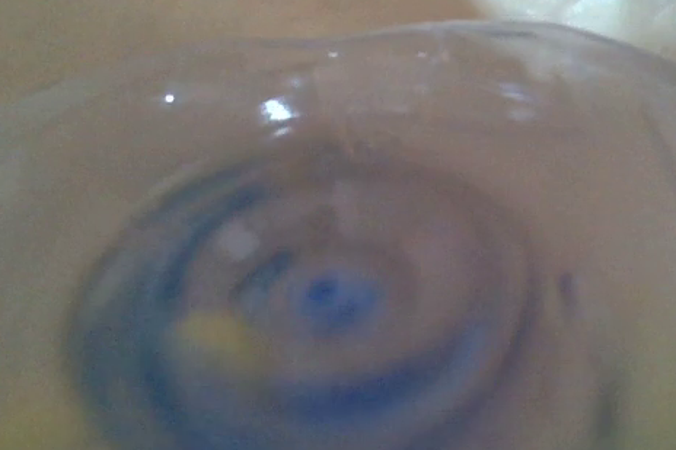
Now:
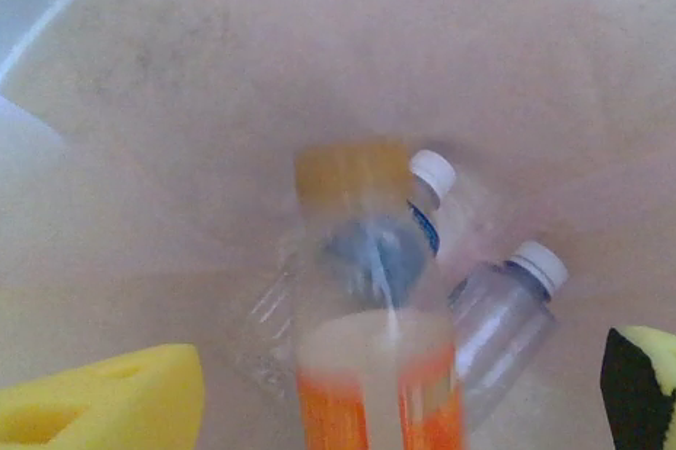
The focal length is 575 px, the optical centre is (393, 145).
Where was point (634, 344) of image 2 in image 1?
on the gripper
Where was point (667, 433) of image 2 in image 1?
on the gripper
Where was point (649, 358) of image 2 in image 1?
on the gripper
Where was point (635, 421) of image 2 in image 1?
on the gripper
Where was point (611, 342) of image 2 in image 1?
on the gripper
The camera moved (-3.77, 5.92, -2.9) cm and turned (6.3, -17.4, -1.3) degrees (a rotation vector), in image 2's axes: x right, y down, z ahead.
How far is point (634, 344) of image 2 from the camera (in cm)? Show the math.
Match in image 1: it moves with the camera, so can't triangulate
Depth by eye ≈ 8.2 cm
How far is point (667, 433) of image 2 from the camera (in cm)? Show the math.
Match in image 1: it moves with the camera, so can't triangulate
Depth by eye ≈ 7.1 cm
